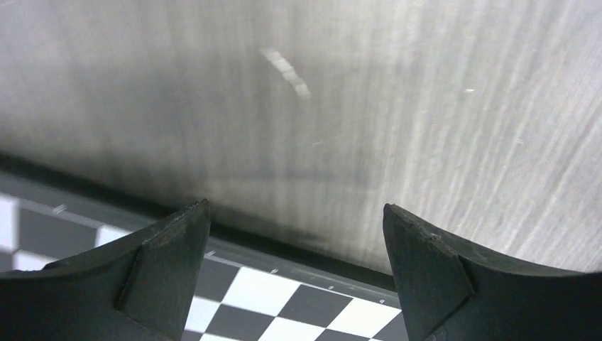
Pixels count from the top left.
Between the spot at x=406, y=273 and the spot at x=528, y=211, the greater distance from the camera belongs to the spot at x=528, y=211.
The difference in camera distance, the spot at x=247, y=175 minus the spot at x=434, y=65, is 0.029 m.
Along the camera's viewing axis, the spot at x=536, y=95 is 0.141 m out.
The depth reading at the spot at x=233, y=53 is 0.127 m.
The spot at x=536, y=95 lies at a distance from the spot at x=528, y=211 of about 0.076 m.
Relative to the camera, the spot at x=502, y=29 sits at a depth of 0.124 m.
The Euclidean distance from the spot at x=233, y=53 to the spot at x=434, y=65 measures 0.086 m.
